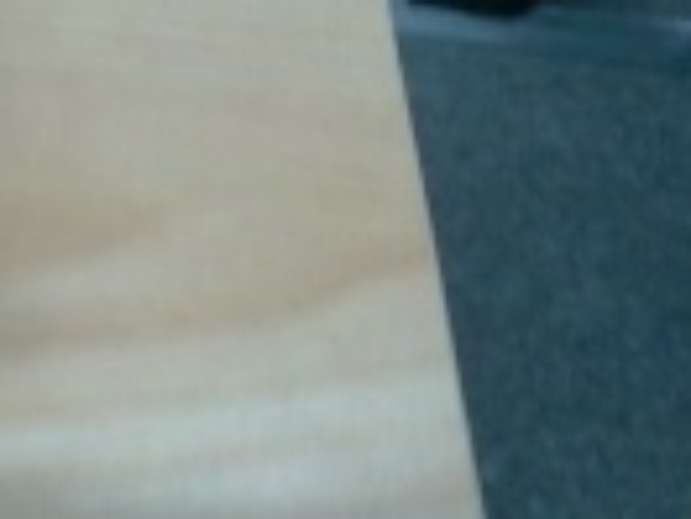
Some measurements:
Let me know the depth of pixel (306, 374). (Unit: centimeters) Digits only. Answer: 15.4
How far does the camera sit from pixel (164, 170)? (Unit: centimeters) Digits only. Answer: 17.4
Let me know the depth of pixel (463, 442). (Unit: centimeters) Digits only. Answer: 15.2
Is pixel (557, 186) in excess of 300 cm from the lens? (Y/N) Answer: N
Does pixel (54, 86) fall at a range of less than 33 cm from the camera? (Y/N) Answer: Y
